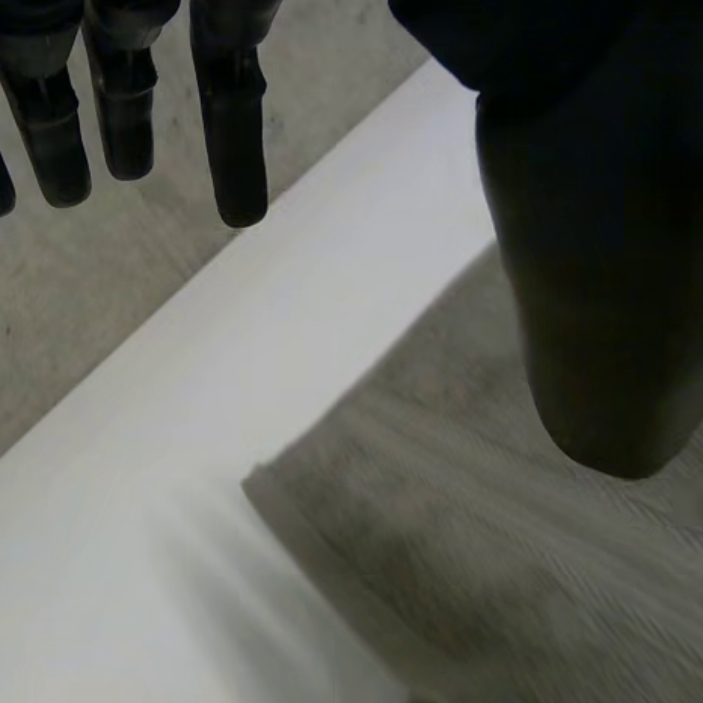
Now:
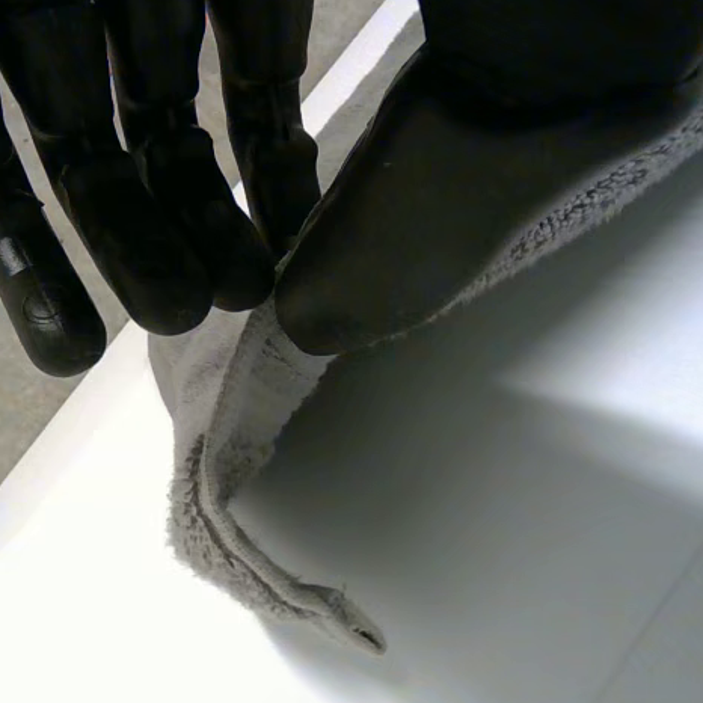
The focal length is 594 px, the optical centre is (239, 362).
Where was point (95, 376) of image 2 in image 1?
[20, 452]
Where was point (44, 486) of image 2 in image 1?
out of view
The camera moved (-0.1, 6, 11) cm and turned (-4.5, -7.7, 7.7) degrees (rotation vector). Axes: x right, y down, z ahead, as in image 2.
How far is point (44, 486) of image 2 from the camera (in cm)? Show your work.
Same point in image 1: out of view, so can't triangulate
Depth by eye ≈ 47.8 cm
